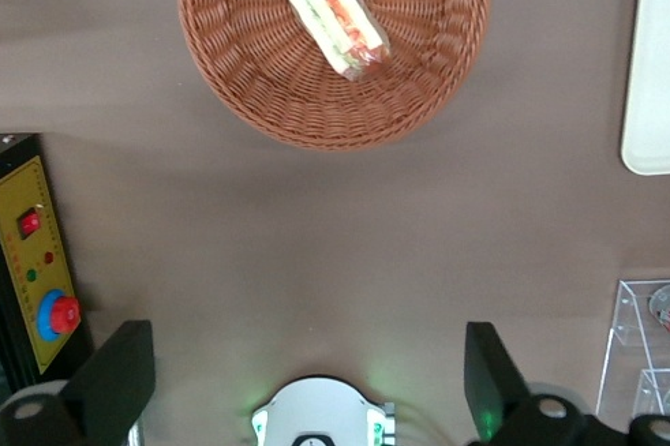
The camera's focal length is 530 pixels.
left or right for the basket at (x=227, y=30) left
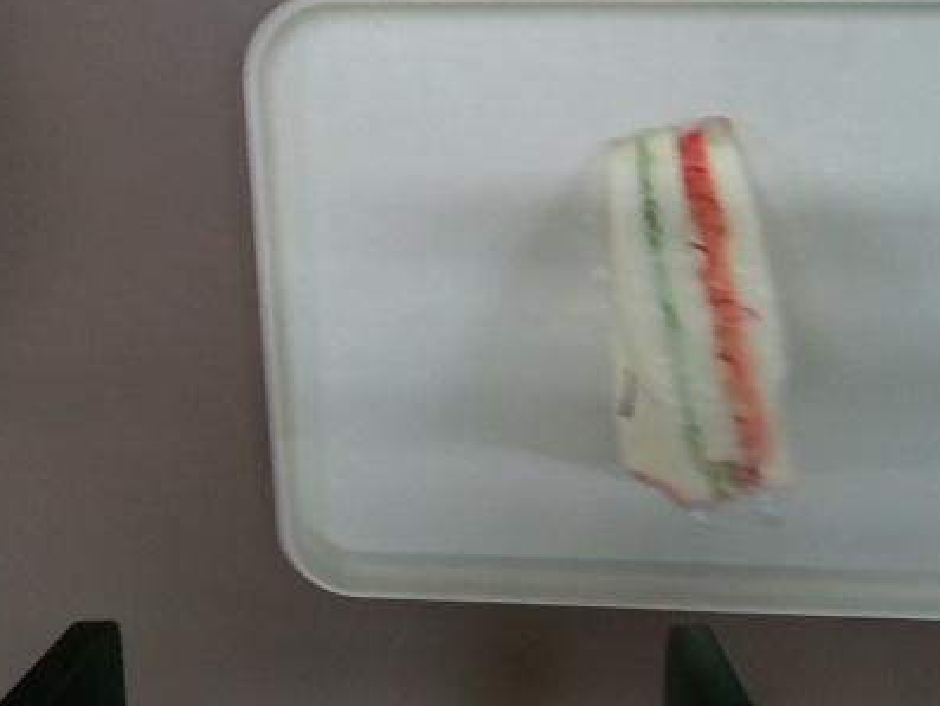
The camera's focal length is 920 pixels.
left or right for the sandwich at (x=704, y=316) right
